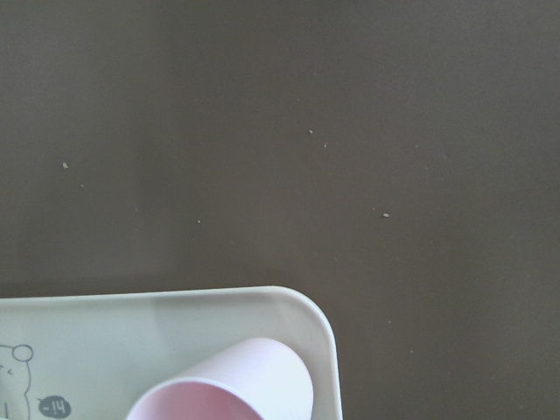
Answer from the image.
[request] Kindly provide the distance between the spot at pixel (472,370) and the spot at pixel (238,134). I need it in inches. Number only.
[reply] 7.1
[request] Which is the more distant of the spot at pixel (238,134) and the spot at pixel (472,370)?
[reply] spot at pixel (238,134)
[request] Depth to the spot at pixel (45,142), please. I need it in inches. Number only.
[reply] 11.0
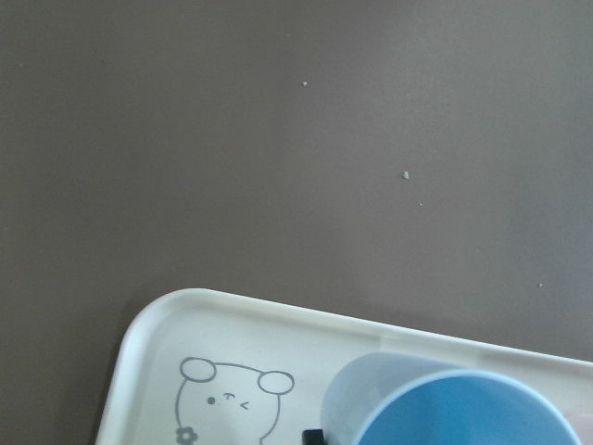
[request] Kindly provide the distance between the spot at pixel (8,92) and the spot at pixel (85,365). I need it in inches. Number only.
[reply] 5.7
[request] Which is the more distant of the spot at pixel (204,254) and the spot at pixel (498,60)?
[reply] spot at pixel (498,60)
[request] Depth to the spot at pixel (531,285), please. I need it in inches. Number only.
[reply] 10.0
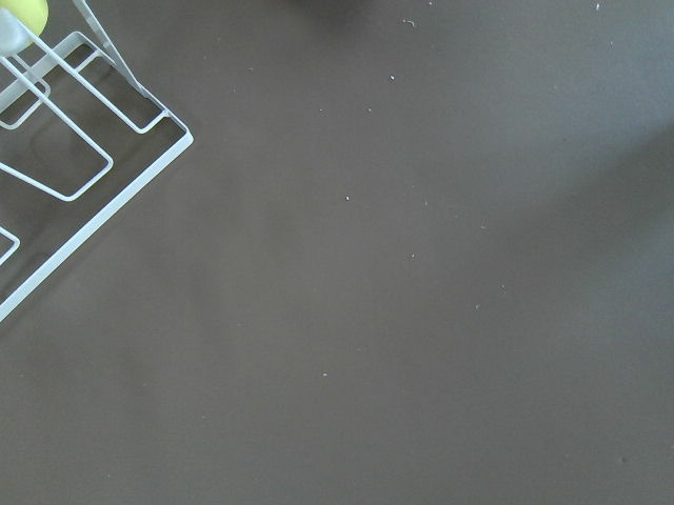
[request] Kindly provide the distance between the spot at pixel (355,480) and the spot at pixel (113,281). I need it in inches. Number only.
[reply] 8.7
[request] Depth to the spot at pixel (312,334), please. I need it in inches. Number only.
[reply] 13.9
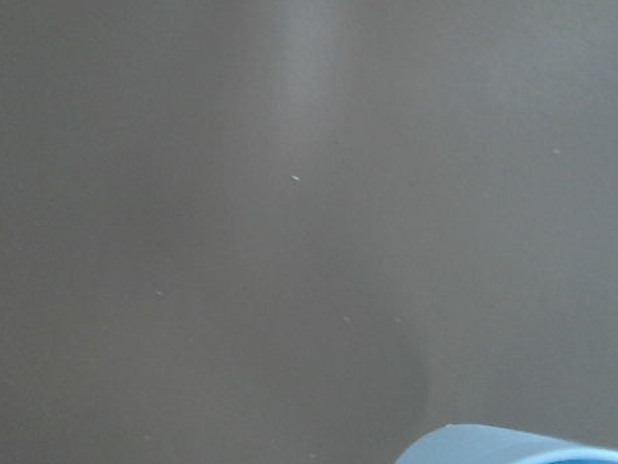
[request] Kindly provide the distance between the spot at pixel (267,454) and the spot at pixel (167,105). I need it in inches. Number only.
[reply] 5.6
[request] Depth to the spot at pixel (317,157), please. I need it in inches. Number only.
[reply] 10.0
